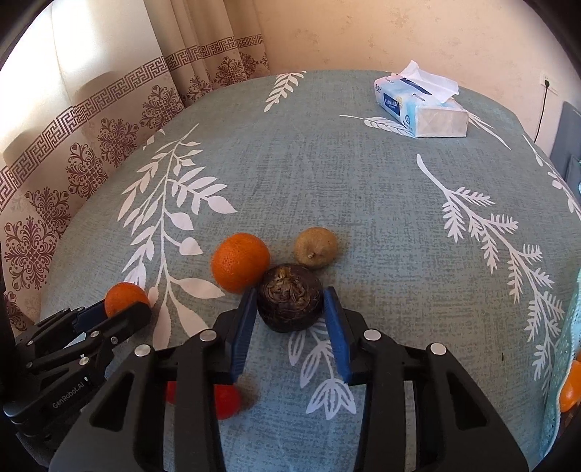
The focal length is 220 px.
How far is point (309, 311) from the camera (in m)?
0.109
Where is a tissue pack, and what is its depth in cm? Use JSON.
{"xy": [421, 105], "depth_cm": 18.3}
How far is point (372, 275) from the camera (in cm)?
13.7
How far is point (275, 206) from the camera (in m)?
0.191
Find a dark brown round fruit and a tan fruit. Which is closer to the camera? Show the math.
Dark brown round fruit: at (289, 303), depth: about 10.8 cm
Tan fruit: at (315, 248), depth: about 13.5 cm
Depths: 10.8 < 13.5
Closer: dark brown round fruit
